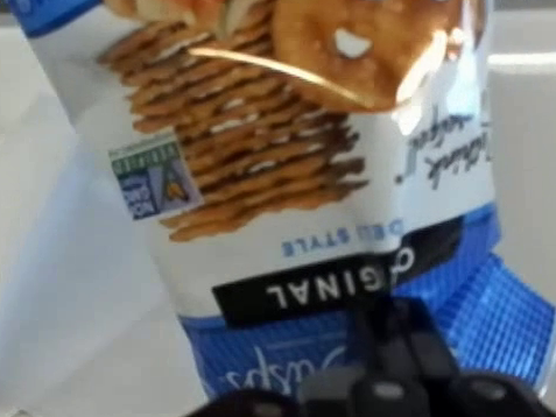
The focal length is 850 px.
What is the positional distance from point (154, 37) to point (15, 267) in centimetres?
16.6

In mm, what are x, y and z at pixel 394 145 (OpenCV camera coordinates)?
(20, -11, 149)

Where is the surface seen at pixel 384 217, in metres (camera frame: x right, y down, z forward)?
(0.019, 0.002, 0.153)

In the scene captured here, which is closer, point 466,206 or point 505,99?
point 466,206

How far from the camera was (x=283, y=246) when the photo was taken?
15.5cm

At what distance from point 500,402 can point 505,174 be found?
0.219 metres

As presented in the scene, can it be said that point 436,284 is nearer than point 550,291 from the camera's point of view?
Yes

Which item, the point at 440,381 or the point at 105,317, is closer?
the point at 440,381

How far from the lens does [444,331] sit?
16.7cm

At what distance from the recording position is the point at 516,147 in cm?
33.2

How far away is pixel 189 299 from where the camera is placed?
163 millimetres

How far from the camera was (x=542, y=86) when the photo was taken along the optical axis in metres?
0.326

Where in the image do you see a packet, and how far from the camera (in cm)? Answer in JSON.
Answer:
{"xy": [283, 87], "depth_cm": 14.6}

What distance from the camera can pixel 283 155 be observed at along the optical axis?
149mm

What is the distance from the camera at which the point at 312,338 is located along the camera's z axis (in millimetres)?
163

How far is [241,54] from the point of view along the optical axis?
144 mm
